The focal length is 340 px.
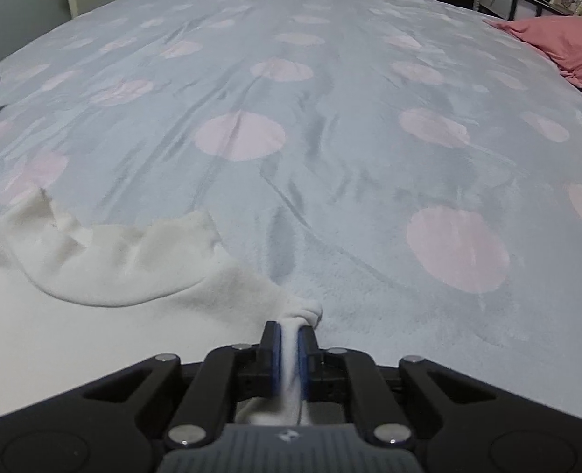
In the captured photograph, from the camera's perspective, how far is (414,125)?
292mm

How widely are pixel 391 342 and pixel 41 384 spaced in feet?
0.57

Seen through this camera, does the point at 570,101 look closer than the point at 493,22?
Yes

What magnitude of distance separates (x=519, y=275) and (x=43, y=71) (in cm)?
69.5

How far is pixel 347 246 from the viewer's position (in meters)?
0.19

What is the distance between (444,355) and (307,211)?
114 millimetres

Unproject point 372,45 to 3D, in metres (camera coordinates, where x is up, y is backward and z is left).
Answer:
(0.285, -0.457, -0.120)

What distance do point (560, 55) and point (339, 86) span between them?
2.412 feet

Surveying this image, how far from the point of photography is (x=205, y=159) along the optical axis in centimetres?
24.3

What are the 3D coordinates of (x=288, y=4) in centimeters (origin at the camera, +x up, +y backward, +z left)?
(51.4, -65.6, 0.5)

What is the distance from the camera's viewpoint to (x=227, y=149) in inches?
9.94

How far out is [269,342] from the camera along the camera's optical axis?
0.361 feet

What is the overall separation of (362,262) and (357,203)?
0.05 metres

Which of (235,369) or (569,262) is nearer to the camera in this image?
(235,369)

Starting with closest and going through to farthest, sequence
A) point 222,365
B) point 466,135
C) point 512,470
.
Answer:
1. point 512,470
2. point 222,365
3. point 466,135

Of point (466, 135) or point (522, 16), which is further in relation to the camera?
point (522, 16)

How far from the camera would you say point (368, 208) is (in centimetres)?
21.5

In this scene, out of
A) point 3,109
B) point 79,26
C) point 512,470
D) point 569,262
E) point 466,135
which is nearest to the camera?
point 512,470

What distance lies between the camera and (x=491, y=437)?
0.166ft

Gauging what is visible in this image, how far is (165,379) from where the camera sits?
7.4 cm

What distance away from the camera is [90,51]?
18.99 inches

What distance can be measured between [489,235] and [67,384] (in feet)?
0.84

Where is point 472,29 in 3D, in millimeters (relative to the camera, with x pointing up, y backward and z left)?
(516, -672, -446)
